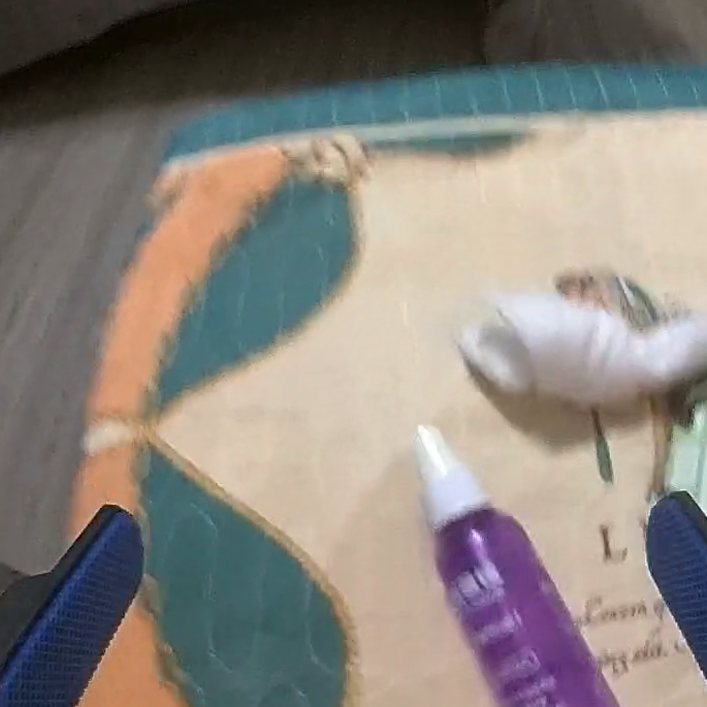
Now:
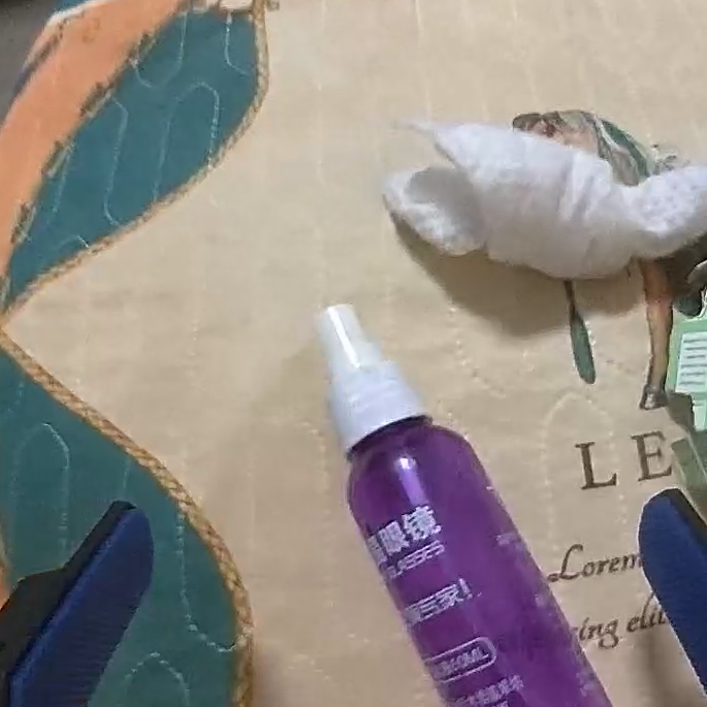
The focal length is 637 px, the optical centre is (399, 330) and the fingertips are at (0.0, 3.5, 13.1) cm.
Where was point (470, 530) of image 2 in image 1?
[522, 584]
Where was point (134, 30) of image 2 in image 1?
[250, 189]
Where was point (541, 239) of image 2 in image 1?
[574, 380]
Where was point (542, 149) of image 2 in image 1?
[575, 314]
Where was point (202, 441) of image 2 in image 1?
[325, 523]
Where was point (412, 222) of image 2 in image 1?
[481, 367]
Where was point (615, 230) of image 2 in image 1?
[629, 372]
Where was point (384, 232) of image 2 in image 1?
[459, 371]
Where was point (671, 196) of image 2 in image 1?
[671, 343]
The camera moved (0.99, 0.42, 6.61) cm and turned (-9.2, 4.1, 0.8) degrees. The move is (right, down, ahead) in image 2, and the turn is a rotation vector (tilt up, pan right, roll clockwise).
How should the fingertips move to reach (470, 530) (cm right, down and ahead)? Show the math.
In image 1: (522, 584)
Lens distortion: too large to triangulate
Estimated depth ≈ 12.4 cm
Right of the camera = (x − centre x) × depth / focal length = (470 − 399) × 12.4 / 637 = 1.4 cm
Down from the camera = (y − centre y) × depth / focal length = (530 − 330) × 12.4 / 637 = 3.9 cm
From the fingertips = (right, down, depth) − fingertips = (1.4, 3.9, 12.4) − (0.0, 3.5, 13.1) = (1.4, 0.4, -0.7) cm
If I closed now, would that point be between the fingertips? yes
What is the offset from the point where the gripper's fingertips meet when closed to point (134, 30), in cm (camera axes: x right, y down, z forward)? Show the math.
In image 1: (250, 189)
Lens distortion: too large to triangulate
Estimated depth ≈ 23.1 cm
Right of the camera ≈ -11.2 cm
Down from the camera ≈ -12.7 cm
From the fingertips = (right, down, depth) − fingertips = (-11.2, -12.7, 23.1) − (0.0, 3.5, 13.1) = (-11.2, -16.2, 10.0) cm
If I closed now, would that point be between the fingertips? no
